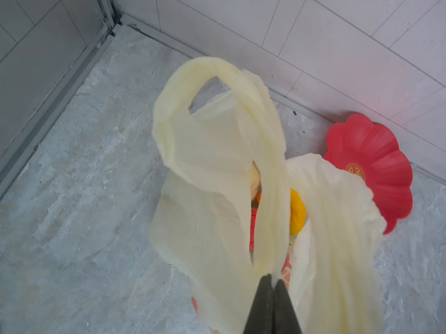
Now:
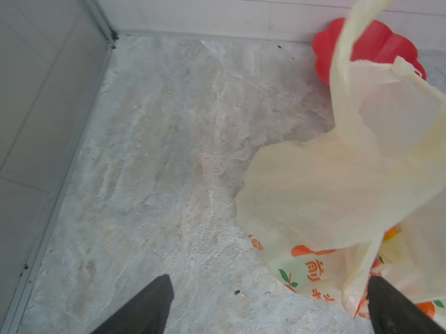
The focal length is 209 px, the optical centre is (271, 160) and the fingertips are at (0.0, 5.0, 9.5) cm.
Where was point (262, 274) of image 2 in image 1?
out of view
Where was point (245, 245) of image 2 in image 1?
out of view
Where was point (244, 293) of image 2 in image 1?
out of view
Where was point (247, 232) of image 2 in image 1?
[204, 323]
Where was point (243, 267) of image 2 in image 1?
out of view
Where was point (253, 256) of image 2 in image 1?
out of view
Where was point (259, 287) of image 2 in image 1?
out of view
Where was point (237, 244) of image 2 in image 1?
out of view
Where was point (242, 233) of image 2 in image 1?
[195, 323]
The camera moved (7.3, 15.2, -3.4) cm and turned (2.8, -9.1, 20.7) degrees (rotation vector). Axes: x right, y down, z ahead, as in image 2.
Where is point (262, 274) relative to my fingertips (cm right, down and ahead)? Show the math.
Match in image 1: out of view, so can't triangulate
Depth ≈ 32.9 cm
Right of the camera ≈ -1.5 cm
Down from the camera ≈ 16.7 cm
From the fingertips = (right, down, depth) - fingertips = (-1.5, 16.7, 32.9) - (0.0, 5.0, 9.5) = (-1.5, 11.7, 23.4) cm
Would the fingertips close on that exact spot? no
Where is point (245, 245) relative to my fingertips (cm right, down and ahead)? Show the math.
Match in image 1: out of view, so can't triangulate
Depth ≈ 34.2 cm
Right of the camera ≈ -4.2 cm
Down from the camera ≈ 13.0 cm
From the fingertips = (right, down, depth) - fingertips = (-4.2, 13.0, 34.2) - (0.0, 5.0, 9.5) = (-4.2, 8.0, 24.7) cm
Would the fingertips close on that exact spot? no
